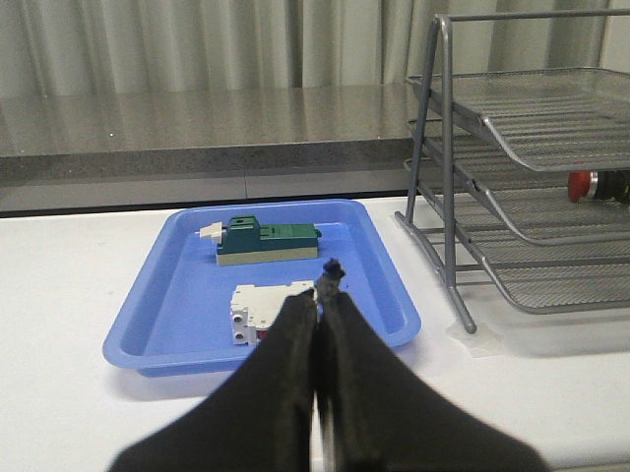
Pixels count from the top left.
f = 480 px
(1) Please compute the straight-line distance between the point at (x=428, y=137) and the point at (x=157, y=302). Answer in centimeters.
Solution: Around 34.6cm.
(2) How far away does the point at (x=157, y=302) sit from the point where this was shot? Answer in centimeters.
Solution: Around 48.2cm.
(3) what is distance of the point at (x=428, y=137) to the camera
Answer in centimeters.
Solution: Around 55.9cm.
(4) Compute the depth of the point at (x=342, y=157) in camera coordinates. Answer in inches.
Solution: Around 28.7in.
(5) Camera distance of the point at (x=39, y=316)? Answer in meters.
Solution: Around 0.486m.
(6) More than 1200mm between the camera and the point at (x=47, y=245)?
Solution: No.
